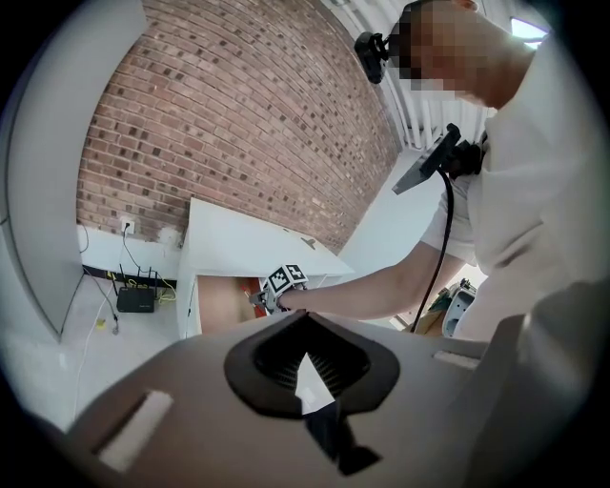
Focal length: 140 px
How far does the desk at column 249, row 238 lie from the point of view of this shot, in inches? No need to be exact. I'd say 28 in.
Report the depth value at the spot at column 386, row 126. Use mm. The camera is 1322 mm from the spot at column 386, row 126.
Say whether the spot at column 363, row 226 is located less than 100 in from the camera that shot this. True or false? True.
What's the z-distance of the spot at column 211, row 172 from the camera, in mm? About 728 mm.
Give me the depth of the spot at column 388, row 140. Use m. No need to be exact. I'd say 1.48 m.
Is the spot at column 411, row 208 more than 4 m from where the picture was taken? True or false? False.
